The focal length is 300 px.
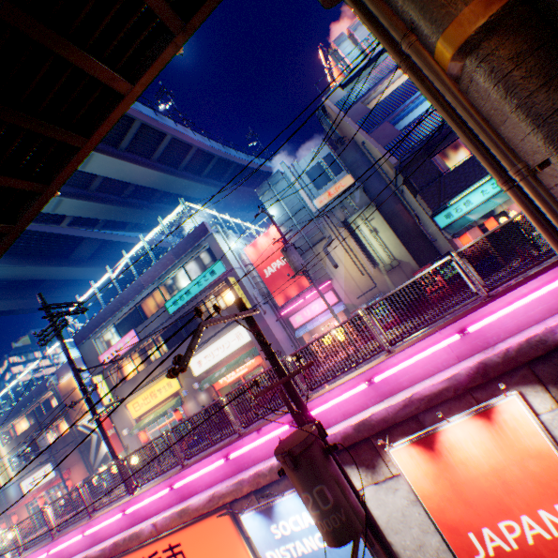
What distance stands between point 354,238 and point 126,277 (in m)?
40.5

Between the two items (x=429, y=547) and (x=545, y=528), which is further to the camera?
(x=429, y=547)

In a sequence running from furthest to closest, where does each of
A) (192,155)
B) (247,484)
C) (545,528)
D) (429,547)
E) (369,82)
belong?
(192,155)
(369,82)
(247,484)
(429,547)
(545,528)

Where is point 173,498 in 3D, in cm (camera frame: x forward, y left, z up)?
(936, 333, -689)

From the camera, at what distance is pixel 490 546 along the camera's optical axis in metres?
5.52

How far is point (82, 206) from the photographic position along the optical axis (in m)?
28.1

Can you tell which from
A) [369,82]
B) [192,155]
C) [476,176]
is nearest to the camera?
[476,176]

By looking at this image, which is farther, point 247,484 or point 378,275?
point 378,275

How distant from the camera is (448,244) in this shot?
1600cm

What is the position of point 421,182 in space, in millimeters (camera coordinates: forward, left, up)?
(15450, -7348, 4976)

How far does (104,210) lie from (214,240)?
53.2 feet

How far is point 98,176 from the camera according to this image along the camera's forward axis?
27.8 meters

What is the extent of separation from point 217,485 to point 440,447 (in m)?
6.23

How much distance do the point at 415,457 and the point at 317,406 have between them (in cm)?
249

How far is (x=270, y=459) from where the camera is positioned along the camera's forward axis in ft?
26.0

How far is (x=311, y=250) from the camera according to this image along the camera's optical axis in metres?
19.9

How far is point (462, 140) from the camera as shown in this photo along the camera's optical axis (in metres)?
5.01

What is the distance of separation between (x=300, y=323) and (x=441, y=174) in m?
12.3

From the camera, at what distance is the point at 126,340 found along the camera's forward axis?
23.8 meters

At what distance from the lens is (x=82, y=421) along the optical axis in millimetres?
29414

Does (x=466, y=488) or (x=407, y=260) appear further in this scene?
(x=407, y=260)

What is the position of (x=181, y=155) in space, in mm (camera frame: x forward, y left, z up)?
(31835, 10242, 12980)

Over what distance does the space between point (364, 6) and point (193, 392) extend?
22.7 m
